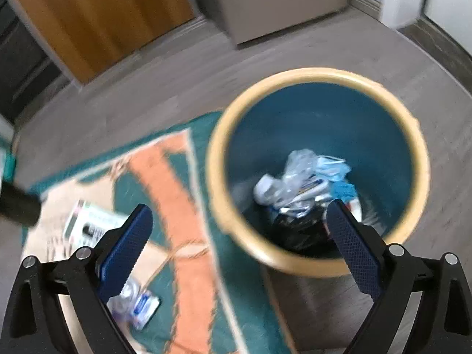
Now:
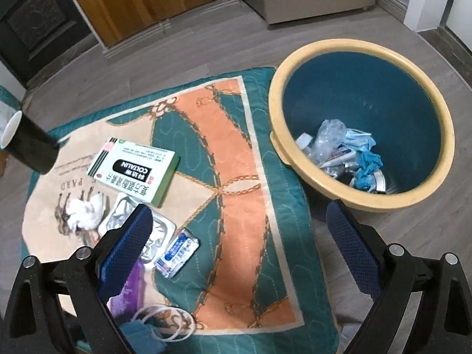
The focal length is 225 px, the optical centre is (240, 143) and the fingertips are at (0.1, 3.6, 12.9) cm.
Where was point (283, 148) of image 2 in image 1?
[222, 217]
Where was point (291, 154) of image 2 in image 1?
[229, 223]
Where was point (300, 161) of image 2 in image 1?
[239, 229]
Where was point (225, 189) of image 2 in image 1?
[176, 253]
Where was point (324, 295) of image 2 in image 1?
[280, 345]
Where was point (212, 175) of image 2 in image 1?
[165, 239]
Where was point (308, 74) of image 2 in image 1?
[259, 115]
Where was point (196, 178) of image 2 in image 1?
[152, 241]
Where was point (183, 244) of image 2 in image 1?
[147, 302]
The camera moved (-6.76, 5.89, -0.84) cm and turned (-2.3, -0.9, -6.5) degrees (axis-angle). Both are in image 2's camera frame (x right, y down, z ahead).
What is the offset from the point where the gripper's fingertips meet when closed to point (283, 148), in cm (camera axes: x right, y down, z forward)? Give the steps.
In image 1: (222, 217)
Lens distortion: small
Corrected for the turn = (222, 217) rotated by (2.3, 0.9, 6.5) degrees = (218, 205)
Disparity in x = 218 − 283 = -65 px
Pixels from centre = 218 − 240 = -22 px
Depth = (focal length × move right − pixels from centre × move ahead) / disparity = (225 × (-6.76) − (-22) × (-0.84)) / (-65) = (-1521 − 18.48) / (-65) = -1539.48 / (-65) = 23.7 cm
Right of the camera = (x − centre x) × depth / focal length = (283 − 240) × 23.7 / 225 = 4.5 cm
Down from the camera = (y − centre y) × depth / focal length = (148 − 143) × 23.7 / 225 = 0.5 cm
Offset = (right, down, depth) − fingertips = (4.5, 0.5, 23.7) − (0.1, 3.6, 12.9) = (4.4, -3.1, 10.8) cm
Is that point where the fingertips would close? no
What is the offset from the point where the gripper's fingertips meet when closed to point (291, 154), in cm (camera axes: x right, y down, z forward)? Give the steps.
In image 1: (229, 223)
Lens distortion: small
Corrected for the turn = (229, 223) rotated by (2.3, 0.9, 6.5) degrees = (224, 211)
Disparity in x = 224 − 291 = -67 px
Pixels from centre = 224 − 240 = -16 px
Depth = (focal length × move right − pixels from centre × move ahead) / disparity = (225 × (-6.76) − (-16) × (-0.84)) / (-67) = (-1521 − 13.44) / (-67) = -1534.44 / (-67) = 22.9 cm
Right of the camera = (x − centre x) × depth / focal length = (291 − 240) × 22.9 / 225 = 5.2 cm
Down from the camera = (y − centre y) × depth / focal length = (154 − 143) × 22.9 / 225 = 1.1 cm
Offset = (right, down, depth) − fingertips = (5.2, 1.1, 22.9) − (0.1, 3.6, 12.9) = (5.1, -2.5, 10.0) cm
Is that point where the fingertips would close? no
